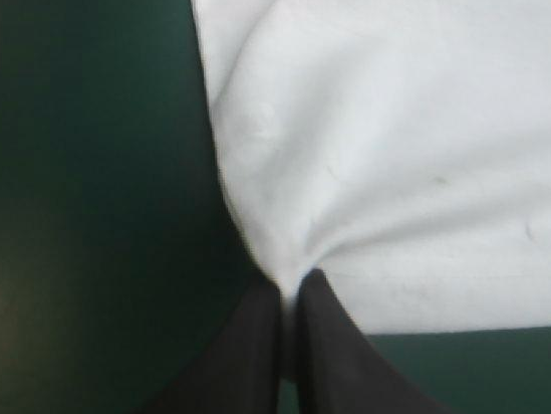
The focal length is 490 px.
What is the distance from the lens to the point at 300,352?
10.1cm

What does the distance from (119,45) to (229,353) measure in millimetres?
170

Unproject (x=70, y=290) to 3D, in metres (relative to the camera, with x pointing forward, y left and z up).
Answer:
(0.203, 0.081, -0.033)

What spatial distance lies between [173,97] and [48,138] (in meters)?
0.053

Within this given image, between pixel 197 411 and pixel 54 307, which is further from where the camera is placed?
pixel 54 307

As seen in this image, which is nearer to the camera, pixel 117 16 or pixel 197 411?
pixel 197 411

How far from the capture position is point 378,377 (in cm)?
7.5

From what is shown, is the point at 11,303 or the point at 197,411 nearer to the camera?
the point at 197,411

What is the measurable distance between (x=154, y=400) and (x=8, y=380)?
0.163 metres

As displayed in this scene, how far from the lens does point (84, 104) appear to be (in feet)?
0.684

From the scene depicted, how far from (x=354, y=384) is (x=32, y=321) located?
16.8cm

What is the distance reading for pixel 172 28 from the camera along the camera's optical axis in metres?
0.215

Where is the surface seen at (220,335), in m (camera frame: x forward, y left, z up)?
(0.088, 0.010, -0.022)

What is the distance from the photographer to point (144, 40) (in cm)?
21.3

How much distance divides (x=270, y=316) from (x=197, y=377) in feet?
0.073

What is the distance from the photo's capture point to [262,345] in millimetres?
85

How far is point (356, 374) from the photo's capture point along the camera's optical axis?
76 mm

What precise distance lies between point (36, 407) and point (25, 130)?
109 millimetres

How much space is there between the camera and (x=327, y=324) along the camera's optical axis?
91 millimetres

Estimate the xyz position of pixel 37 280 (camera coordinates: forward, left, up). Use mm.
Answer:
(202, 94, -29)

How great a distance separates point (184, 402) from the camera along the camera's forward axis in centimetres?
6.8
